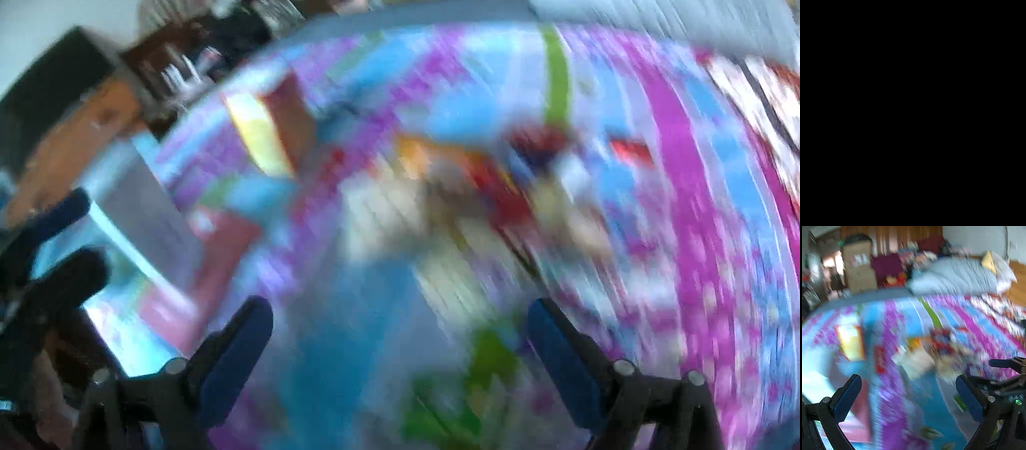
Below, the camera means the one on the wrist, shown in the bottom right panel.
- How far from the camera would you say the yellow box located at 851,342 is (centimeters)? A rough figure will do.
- 31 cm
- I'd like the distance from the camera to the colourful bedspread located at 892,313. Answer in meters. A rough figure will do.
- 0.66 m
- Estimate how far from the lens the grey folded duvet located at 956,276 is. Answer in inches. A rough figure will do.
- 34 in
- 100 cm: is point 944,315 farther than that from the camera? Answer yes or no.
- no
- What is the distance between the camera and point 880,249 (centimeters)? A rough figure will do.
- 151 cm
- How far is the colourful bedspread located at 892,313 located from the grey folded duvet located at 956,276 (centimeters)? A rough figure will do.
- 69 cm
